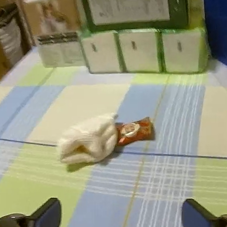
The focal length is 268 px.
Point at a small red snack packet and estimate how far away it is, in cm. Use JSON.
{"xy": [135, 129], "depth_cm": 39.9}
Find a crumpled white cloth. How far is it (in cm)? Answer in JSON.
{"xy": [88, 138], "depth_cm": 36.8}
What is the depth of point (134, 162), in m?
0.378
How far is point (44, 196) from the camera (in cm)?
36.0
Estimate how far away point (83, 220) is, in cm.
32.2
